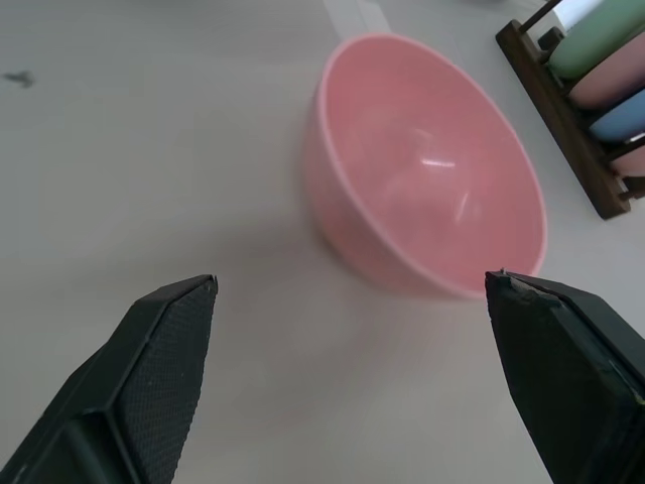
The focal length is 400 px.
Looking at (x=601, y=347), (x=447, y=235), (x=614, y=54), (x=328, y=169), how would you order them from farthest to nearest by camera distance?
(x=614, y=54)
(x=447, y=235)
(x=328, y=169)
(x=601, y=347)

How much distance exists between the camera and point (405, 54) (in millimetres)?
212

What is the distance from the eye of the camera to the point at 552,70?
39.5 centimetres

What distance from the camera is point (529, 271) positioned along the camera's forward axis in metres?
0.19

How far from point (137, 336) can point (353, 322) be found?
0.448ft

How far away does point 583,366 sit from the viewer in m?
0.06

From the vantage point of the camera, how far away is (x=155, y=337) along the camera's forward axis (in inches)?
2.67

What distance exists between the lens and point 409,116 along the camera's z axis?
241 millimetres

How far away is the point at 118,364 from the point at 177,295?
21 mm

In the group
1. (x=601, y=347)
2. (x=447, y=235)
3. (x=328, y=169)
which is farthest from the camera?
(x=447, y=235)

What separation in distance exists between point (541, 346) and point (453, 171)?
193 mm

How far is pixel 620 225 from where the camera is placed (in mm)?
397

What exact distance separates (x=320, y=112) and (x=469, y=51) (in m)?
0.28

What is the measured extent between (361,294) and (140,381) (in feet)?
0.48

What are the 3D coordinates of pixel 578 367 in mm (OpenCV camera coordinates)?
(43, 20, 64)

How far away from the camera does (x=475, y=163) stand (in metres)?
0.25

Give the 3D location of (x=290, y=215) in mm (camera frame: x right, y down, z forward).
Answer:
(-13, -14, 200)

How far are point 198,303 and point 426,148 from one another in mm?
199

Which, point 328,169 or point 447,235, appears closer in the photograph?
point 328,169

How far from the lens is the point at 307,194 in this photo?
0.21 meters

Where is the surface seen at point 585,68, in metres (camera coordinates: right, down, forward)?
(0.256, -0.169, 0.377)

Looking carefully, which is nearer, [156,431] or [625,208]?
[156,431]
